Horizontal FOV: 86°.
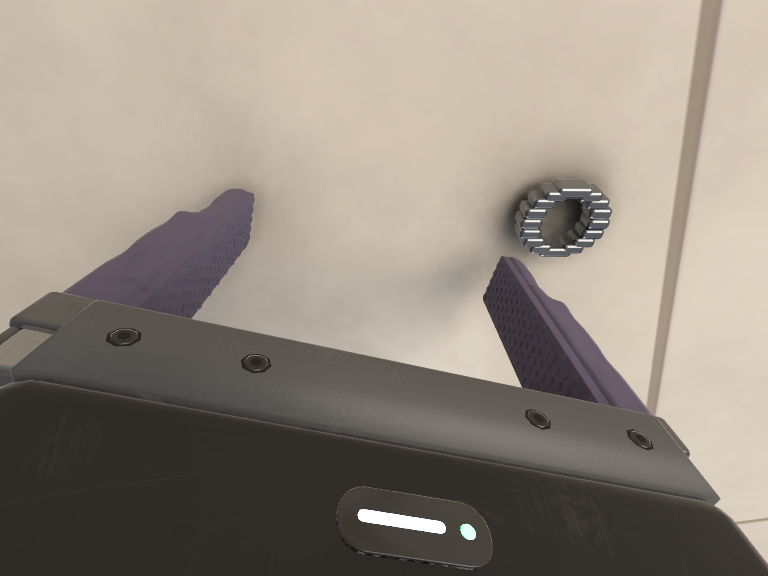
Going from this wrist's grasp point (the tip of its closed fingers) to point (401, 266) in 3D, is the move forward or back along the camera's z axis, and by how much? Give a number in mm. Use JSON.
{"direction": "forward", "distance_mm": 26}

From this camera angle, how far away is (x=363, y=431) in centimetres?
6.1

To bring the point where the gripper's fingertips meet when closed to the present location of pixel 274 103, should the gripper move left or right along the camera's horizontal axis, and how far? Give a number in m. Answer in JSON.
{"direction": "left", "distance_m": 0.040}

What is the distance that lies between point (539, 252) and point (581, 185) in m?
0.03

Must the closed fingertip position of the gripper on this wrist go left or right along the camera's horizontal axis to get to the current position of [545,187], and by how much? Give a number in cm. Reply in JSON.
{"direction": "right", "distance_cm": 7.2}

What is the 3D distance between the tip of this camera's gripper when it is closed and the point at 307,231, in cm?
3.7

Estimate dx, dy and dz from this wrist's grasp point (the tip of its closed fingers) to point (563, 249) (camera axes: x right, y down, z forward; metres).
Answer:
(0.086, 0.000, 0.003)

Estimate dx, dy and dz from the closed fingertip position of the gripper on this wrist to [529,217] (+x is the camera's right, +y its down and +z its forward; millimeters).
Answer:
(67, -13, -7)

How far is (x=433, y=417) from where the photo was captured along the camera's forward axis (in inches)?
2.65

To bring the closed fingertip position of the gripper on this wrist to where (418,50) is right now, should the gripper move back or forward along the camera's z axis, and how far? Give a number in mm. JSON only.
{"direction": "back", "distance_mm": 34}

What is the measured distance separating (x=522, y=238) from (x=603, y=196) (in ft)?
0.12

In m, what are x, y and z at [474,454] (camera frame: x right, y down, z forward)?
(0.014, 0.025, 0.063)

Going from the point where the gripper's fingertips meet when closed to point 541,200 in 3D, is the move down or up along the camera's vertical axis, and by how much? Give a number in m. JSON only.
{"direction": "up", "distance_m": 0.020}

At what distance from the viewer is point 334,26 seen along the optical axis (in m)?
0.15

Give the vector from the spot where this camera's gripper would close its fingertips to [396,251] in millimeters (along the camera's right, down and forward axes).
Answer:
(10, -1, 20)

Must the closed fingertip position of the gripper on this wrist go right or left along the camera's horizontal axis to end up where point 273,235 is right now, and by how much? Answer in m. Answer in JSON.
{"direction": "left", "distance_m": 0.050}

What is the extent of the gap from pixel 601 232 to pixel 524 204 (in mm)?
38

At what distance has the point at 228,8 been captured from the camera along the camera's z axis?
0.14m

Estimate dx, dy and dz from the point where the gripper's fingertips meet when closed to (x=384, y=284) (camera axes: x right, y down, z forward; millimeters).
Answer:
(4, 15, 33)

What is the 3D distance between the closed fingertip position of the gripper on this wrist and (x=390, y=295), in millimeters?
44
